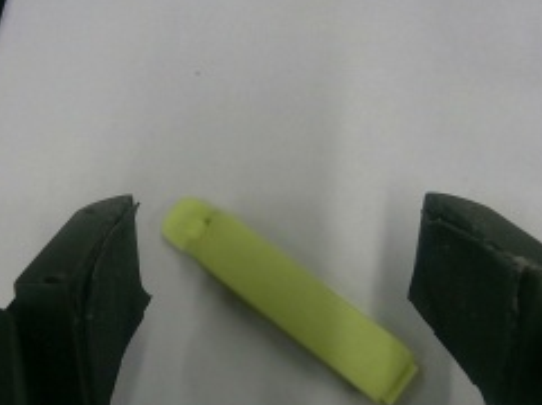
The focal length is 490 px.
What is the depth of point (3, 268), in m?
0.129
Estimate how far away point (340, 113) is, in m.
0.127
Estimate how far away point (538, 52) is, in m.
0.123
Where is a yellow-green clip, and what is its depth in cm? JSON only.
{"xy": [291, 302], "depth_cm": 10.3}
